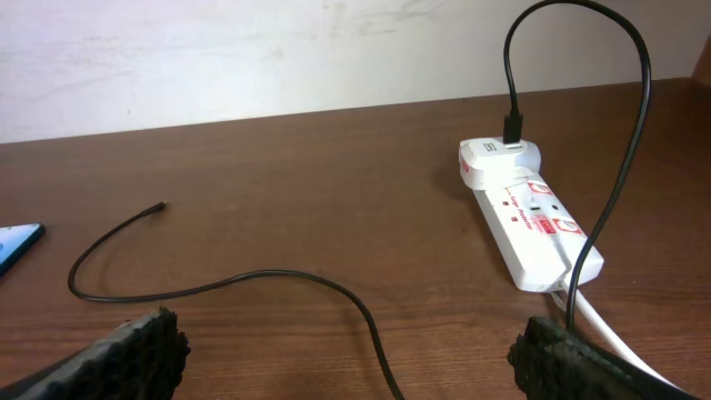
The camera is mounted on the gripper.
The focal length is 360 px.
(1) Checking alignment with the white plug located at 539,235: does the arm go left or right?
Solution: From what I can see, right.
